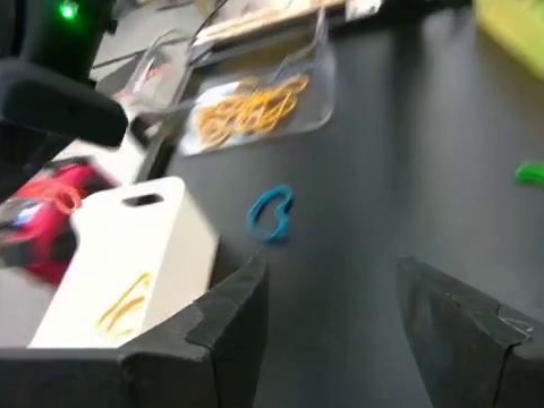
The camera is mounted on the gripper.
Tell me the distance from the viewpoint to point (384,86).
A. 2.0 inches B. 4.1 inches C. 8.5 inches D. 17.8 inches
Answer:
D
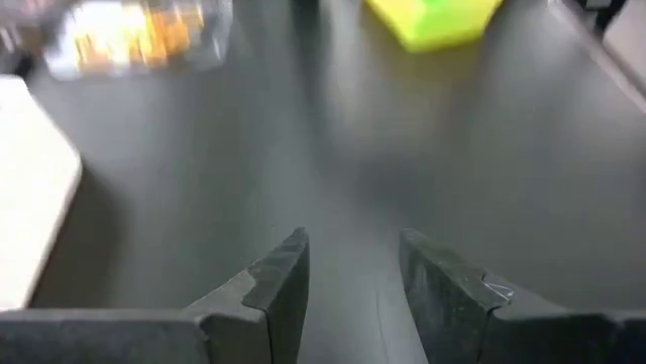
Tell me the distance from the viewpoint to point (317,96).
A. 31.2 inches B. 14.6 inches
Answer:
B
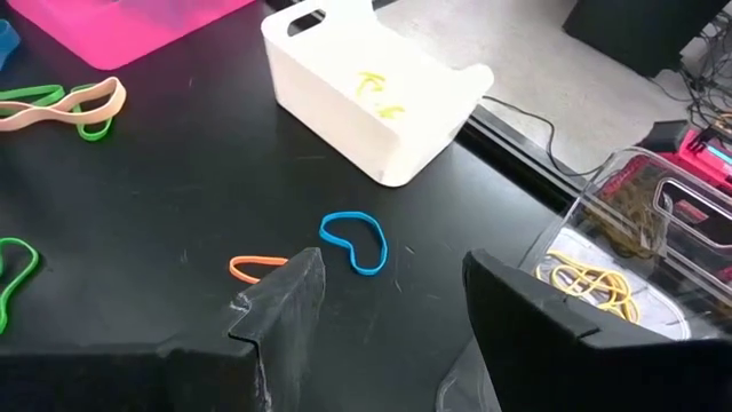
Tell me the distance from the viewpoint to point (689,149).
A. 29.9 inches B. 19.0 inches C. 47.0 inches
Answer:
C
